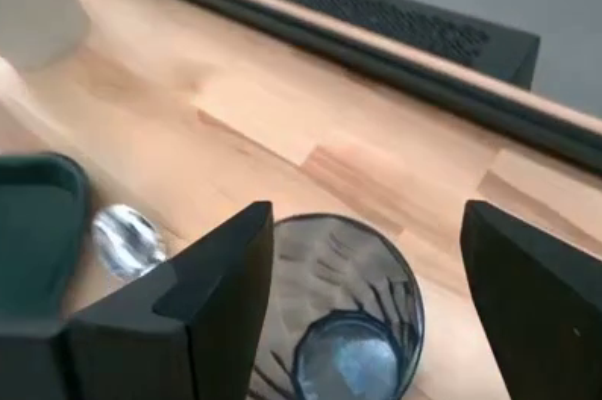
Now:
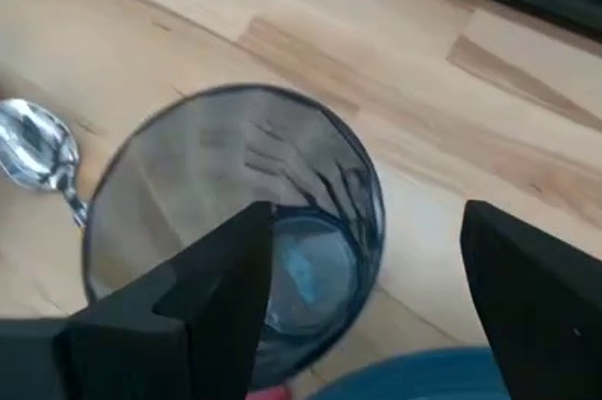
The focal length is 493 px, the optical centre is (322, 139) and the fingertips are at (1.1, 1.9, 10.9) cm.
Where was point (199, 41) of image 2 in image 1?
[270, 164]
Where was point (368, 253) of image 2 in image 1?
[409, 354]
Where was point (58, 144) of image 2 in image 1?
[153, 247]
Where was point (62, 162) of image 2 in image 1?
[154, 260]
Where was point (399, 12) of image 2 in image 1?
[437, 149]
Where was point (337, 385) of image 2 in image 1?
out of view
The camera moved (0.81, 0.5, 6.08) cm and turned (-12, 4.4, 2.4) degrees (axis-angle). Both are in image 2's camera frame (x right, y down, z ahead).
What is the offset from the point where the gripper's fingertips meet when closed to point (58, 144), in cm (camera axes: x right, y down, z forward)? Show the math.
In image 1: (153, 247)
Lens distortion: small
Without the rotation = (153, 247) rotated by (12, -4.4, -2.4) degrees = (117, 151)
Disparity in x = 117 − 58 = 59 px
Pixels from centre = 117 − 322 = -205 px
Depth = (focal length × move right − pixels from centre × move ahead) ÷ disparity = (493 × 0.81 − (-205) × 6.08) ÷ 59 = (399.33 − (-1246.4)) ÷ 59 = 1645.73 ÷ 59 = 27.9 cm
Right of the camera = (x − centre x) × depth ÷ focal length = (58 − 322) × 27.9 ÷ 493 = -14.9 cm
Down from the camera = (y − centre y) × depth ÷ focal length = (144 − 139) × 27.9 ÷ 493 = 0.3 cm
Offset = (right, down, depth) − fingertips = (-14.9, 0.3, 27.9) − (1.1, 1.9, 10.9) = (-16.0, -1.6, 17.0) cm
Is that point where the fingertips would close? no
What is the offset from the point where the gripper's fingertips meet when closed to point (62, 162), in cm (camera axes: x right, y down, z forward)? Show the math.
In image 1: (154, 260)
Lens distortion: small
Without the rotation = (154, 260) rotated by (12, -4.4, -2.4) degrees = (119, 164)
Disparity in x = 119 − 62 = 57 px
Pixels from centre = 119 − 322 = -203 px
Depth = (focal length × move right − pixels from centre × move ahead) ÷ disparity = (493 × 0.81 − (-203) × 6.08) ÷ 57 = (399.33 − (-1234.24)) ÷ 57 = 1633.57 ÷ 57 = 28.7 cm
Right of the camera = (x − centre x) × depth ÷ focal length = (62 − 322) × 28.7 ÷ 493 = -15.1 cm
Down from the camera = (y − centre y) × depth ÷ focal length = (162 − 139) × 28.7 ÷ 493 = 1.3 cm
Offset = (right, down, depth) − fingertips = (-15.1, 1.3, 28.7) − (1.1, 1.9, 10.9) = (-16.2, -0.6, 17.8) cm
Is that point where the fingertips would close? no
